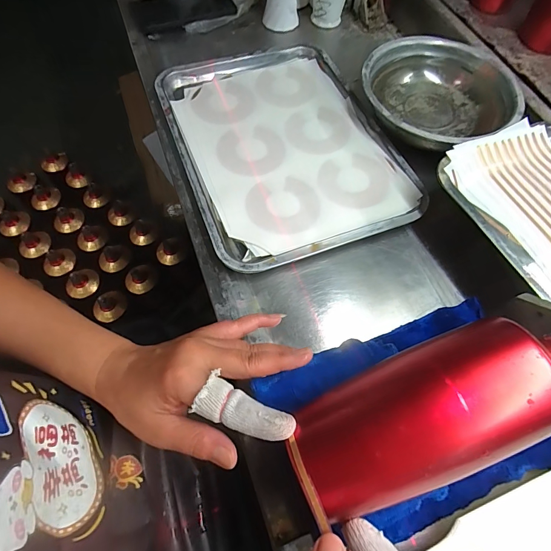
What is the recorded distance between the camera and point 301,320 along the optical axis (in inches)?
14.19

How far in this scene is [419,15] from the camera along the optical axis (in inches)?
24.19

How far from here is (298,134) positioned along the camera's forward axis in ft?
1.54

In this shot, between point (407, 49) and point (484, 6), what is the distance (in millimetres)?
223

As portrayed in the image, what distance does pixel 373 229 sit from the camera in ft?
1.28

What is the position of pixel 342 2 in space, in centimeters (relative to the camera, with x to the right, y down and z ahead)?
(10.8, -44.2, 57.2)

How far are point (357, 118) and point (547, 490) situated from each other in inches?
17.56

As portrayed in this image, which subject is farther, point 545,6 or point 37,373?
point 545,6

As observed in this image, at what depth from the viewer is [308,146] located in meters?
0.46

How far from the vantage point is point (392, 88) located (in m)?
0.51

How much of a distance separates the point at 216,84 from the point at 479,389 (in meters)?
0.50

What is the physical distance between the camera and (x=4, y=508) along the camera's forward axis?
0.587ft

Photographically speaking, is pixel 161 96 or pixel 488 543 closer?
pixel 488 543

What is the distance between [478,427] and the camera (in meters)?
0.22

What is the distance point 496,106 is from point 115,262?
80.7 centimetres

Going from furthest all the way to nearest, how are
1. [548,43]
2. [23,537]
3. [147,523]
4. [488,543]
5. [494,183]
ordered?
[548,43] > [494,183] > [488,543] > [147,523] > [23,537]

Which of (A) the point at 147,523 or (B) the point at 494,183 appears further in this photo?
(B) the point at 494,183

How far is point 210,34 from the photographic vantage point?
0.58 meters

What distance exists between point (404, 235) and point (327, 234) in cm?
9.7

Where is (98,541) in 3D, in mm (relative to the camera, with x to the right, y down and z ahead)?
(-111, 166, 222)

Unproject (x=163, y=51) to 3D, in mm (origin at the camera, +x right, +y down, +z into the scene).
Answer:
(-184, -367, 580)

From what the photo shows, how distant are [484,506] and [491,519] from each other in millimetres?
10

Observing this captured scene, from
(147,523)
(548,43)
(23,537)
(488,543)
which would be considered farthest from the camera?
(548,43)
